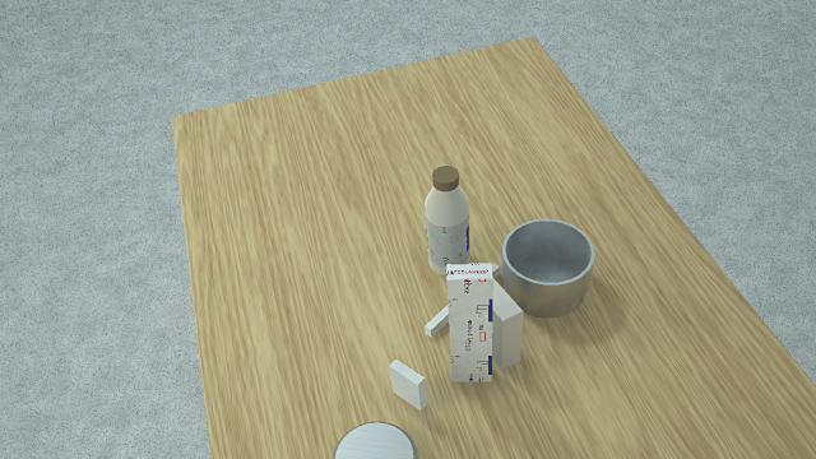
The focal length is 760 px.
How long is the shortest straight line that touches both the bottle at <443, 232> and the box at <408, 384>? 167 mm
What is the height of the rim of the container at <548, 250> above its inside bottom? 58 mm
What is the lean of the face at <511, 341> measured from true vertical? 0 degrees
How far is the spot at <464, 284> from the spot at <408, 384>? 142 mm
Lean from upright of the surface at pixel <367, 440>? 90 degrees
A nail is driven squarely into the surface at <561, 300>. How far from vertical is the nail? 87 degrees
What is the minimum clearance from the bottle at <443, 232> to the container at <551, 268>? 46 mm
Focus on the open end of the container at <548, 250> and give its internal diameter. 98 mm
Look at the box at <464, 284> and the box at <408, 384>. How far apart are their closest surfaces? 38 mm
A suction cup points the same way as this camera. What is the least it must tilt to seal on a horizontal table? 45 degrees
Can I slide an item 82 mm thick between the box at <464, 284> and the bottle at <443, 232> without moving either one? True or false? true
